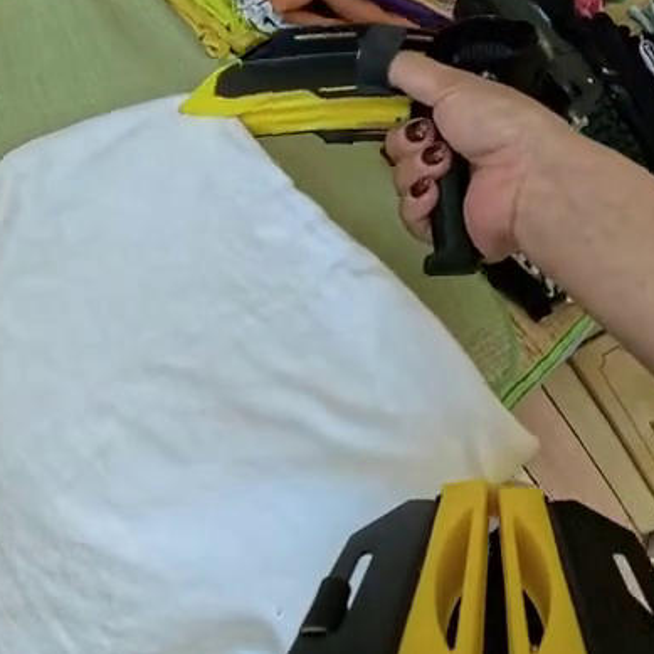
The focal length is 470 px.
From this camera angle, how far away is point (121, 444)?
266 mm

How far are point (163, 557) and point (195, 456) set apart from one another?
0.200 ft

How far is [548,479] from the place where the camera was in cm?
142.0

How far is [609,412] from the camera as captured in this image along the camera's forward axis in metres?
1.50

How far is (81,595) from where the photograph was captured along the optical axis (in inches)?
8.21

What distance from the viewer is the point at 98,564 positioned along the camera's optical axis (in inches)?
8.72

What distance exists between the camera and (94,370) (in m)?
0.29

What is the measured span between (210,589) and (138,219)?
0.27 meters

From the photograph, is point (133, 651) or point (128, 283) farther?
point (128, 283)

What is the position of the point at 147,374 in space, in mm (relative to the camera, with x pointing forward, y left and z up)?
(298, 113, -22)

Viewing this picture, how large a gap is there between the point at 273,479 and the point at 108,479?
97 mm

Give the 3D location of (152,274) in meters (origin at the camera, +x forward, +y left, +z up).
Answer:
(0.343, 0.124, 0.042)

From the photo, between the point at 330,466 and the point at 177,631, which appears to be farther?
the point at 330,466

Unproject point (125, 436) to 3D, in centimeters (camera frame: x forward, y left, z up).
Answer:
(27.0, 12.0, -5.4)

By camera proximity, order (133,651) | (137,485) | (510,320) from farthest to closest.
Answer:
(510,320)
(137,485)
(133,651)

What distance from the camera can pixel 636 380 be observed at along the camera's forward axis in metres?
1.38

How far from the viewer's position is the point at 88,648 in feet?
0.63

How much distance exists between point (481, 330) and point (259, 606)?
14.74 inches

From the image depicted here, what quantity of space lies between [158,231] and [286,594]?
272 mm

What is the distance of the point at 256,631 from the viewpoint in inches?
8.80

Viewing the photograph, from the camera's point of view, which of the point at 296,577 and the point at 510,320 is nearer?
the point at 296,577

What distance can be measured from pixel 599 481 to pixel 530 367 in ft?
4.60

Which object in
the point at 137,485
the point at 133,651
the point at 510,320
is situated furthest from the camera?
the point at 510,320
